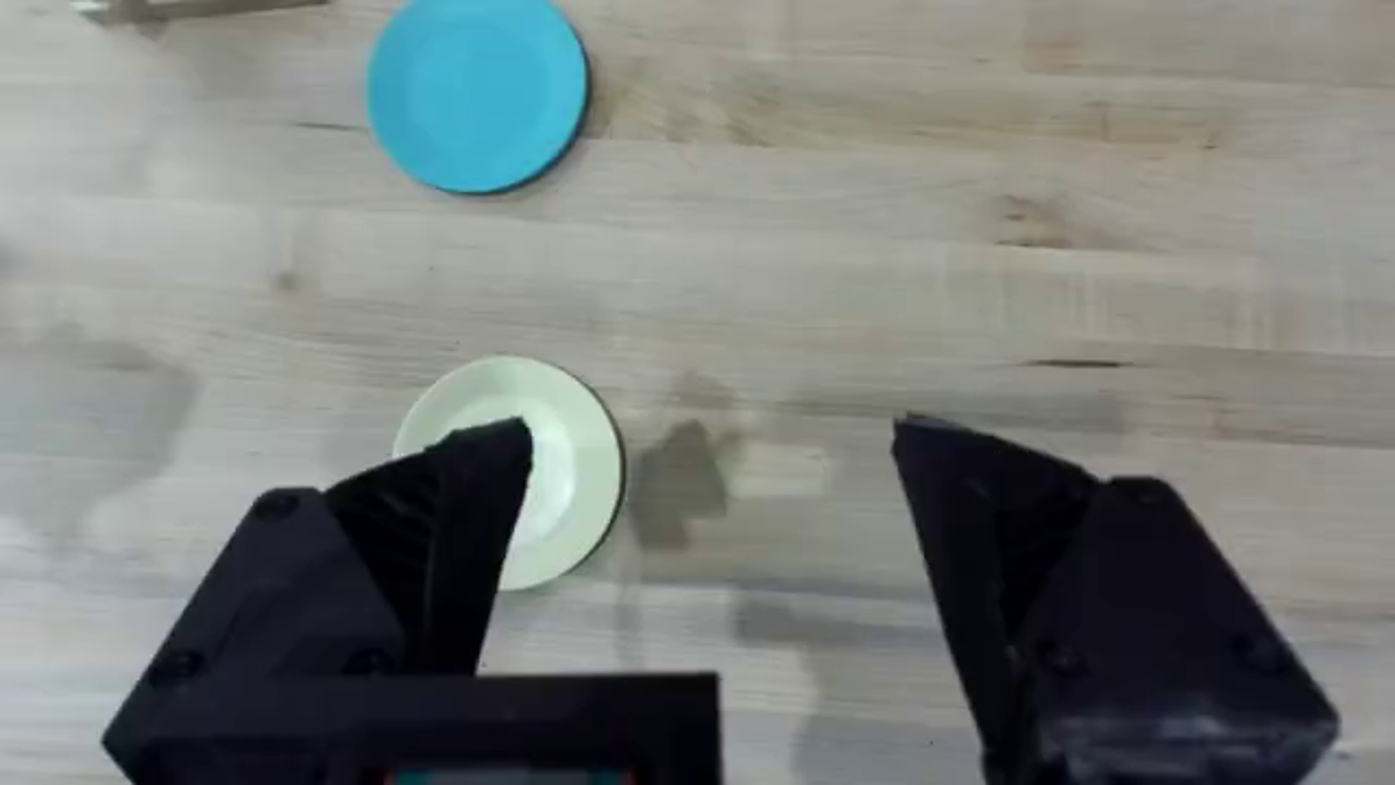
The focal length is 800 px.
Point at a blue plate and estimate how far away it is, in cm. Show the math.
Position in the image: (476, 68)
Opposite edges: (369, 97), (585, 97)
Size in pixels = 585 - 369 = 216 px
Actual size ≈ 11.3 cm
Depth = focal length × actual size / size in pixels = 800 × 11.3 / 216 = 41.9 cm
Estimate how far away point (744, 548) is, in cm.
39.4
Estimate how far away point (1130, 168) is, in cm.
40.1
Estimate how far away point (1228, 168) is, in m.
0.40
